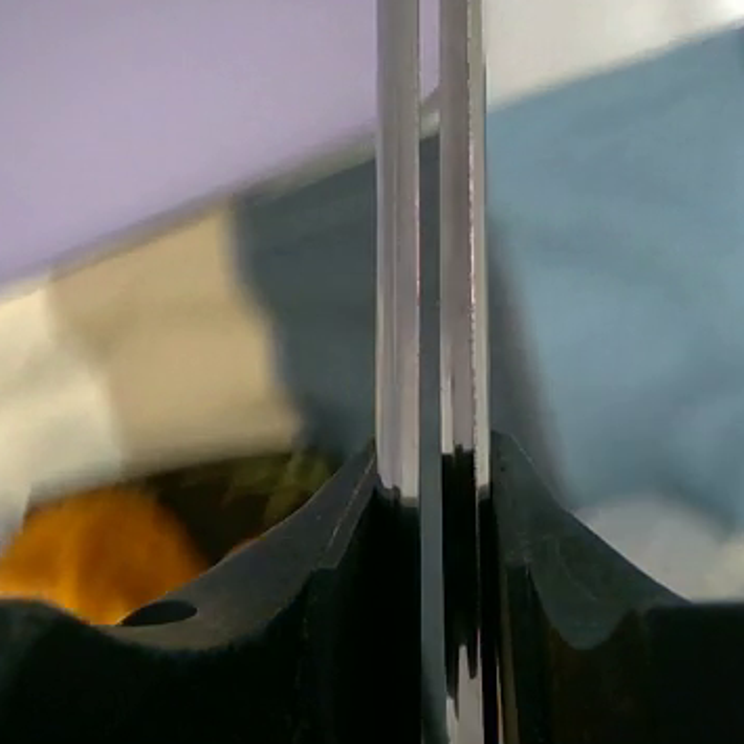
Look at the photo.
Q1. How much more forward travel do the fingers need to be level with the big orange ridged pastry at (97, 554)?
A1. 9.7 centimetres

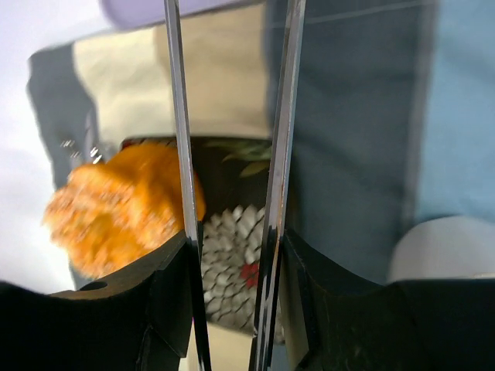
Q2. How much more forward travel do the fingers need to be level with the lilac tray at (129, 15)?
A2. 23.9 centimetres

